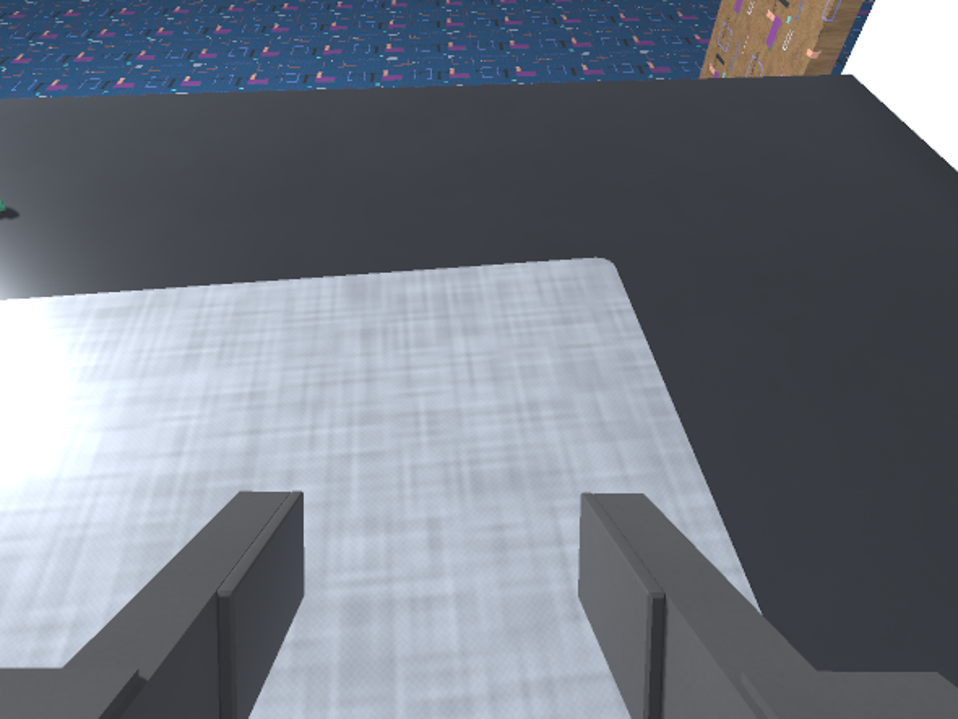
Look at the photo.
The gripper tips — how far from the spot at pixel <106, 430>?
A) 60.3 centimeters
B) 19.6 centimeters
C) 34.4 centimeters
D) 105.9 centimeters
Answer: B) 19.6 centimeters
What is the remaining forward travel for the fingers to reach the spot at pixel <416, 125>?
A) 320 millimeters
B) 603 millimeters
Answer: A) 320 millimeters
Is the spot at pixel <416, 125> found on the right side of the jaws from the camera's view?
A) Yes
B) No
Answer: B) No
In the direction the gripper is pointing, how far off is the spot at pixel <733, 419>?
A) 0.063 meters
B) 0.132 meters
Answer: B) 0.132 meters
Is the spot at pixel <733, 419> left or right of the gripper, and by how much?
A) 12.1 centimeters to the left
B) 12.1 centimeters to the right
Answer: B) 12.1 centimeters to the right
